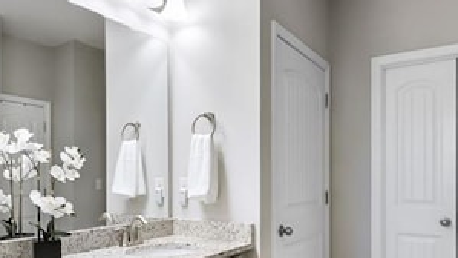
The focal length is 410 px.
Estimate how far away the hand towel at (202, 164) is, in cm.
220.3
